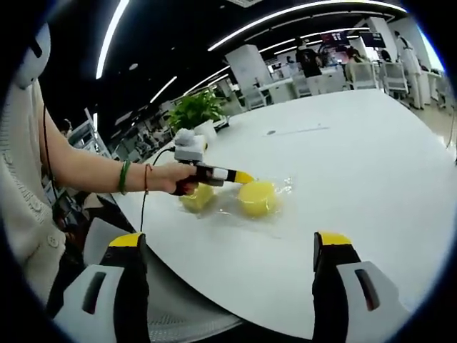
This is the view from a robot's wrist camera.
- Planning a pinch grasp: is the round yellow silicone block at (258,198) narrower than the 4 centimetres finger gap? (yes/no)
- no
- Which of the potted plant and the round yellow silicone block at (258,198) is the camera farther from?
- the potted plant
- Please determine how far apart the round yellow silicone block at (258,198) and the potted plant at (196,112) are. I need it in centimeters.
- ~64.4 centimetres
